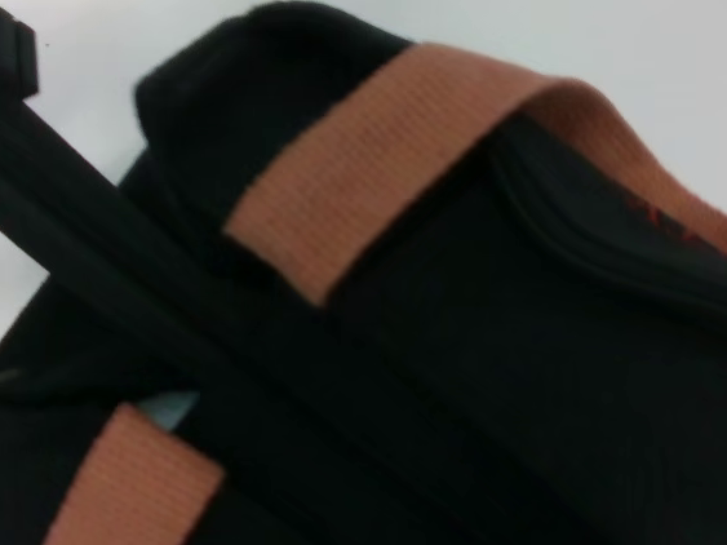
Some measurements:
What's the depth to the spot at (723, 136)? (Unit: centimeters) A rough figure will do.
31 centimeters.

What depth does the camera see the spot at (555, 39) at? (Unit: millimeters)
327 millimeters.

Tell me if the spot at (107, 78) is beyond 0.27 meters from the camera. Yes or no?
Yes.

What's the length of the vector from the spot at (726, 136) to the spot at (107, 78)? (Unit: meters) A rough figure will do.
0.26 meters.

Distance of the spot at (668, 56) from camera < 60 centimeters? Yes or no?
Yes.

